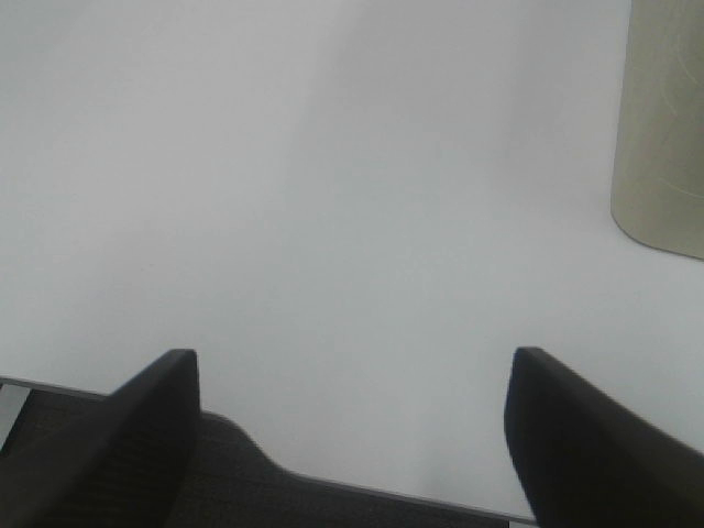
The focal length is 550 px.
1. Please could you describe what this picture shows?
The picture shows a mostly bare, pale tabletop seen from above, with a beige object partly in view at the upper right and dark gripper fingers at the bottom.
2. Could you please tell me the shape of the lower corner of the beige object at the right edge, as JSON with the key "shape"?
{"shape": "rounded"}
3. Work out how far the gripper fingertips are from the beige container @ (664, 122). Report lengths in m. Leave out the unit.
0.292
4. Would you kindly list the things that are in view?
A pale tabletop, part of a beige object, two dark gripper fingers and a dark area below the table edge are in view.
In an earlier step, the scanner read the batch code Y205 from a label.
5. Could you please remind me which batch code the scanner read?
Batch code Y205
